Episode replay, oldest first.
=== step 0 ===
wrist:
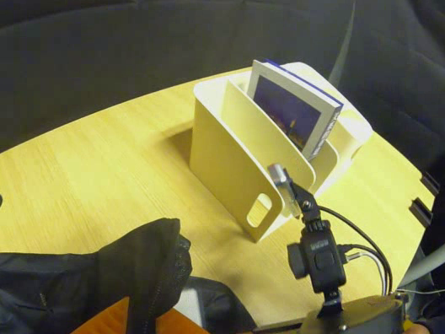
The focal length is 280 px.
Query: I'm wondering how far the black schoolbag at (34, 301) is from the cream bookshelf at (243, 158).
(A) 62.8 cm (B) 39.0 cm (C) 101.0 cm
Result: B
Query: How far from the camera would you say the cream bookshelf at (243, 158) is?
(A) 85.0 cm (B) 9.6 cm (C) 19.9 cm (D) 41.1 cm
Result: D
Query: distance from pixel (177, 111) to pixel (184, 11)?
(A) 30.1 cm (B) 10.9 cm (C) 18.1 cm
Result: A
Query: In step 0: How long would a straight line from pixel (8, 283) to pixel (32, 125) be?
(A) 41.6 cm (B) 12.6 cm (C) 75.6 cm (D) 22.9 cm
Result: A
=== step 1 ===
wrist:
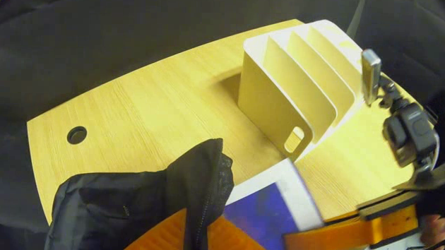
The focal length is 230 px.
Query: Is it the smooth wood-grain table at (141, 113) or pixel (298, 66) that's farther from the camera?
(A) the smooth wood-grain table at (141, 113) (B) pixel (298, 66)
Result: A
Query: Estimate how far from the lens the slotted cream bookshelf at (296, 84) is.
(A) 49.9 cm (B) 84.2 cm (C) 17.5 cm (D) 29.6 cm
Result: A
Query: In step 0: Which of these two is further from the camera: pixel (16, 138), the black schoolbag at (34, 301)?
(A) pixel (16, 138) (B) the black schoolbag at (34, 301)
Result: A
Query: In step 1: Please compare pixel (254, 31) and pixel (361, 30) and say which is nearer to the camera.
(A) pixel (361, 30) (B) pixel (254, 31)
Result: B
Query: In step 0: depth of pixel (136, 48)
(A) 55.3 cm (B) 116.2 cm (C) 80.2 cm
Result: A
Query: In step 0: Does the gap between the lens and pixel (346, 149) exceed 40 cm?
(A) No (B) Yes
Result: B
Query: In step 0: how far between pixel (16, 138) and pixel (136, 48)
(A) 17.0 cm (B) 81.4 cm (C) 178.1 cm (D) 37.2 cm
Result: D
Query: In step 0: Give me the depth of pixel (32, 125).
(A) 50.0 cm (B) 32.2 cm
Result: A
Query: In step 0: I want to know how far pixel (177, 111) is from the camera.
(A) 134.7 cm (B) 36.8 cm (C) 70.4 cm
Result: C
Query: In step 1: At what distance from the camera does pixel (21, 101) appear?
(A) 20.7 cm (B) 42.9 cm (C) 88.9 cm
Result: B
